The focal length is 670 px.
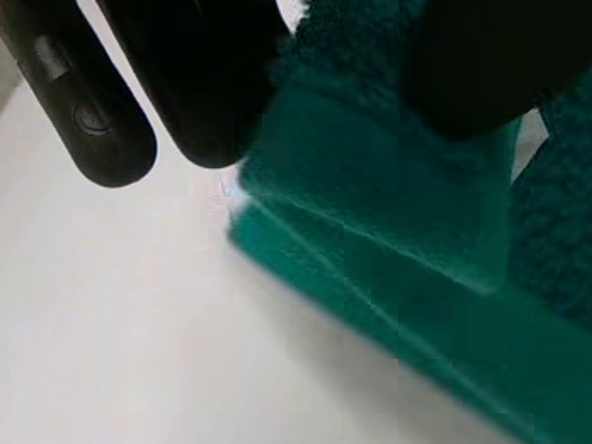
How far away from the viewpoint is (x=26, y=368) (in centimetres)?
36.1

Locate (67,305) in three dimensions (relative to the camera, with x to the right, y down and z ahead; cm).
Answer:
(-12.3, 4.4, 36.1)

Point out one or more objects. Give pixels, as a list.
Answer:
- towel (392, 170)

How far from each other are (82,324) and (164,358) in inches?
3.15

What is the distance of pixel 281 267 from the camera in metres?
0.253

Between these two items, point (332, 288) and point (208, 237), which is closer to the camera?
point (332, 288)

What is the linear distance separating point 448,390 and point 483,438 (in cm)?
1.6

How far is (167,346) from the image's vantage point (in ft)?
0.924

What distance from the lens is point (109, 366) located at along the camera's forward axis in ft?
1.001

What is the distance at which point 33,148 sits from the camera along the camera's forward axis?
0.518 metres

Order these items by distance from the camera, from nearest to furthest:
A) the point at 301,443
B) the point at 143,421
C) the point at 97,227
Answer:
the point at 301,443, the point at 143,421, the point at 97,227

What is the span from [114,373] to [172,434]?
0.057 meters

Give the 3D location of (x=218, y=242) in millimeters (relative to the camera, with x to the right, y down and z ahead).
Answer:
(-33, 8, 288)

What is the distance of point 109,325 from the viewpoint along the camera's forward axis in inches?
12.61

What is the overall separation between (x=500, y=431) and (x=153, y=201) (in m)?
0.219

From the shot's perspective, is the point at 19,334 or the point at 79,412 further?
the point at 19,334

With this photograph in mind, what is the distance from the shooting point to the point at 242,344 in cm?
25.0

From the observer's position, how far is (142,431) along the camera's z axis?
0.884 ft
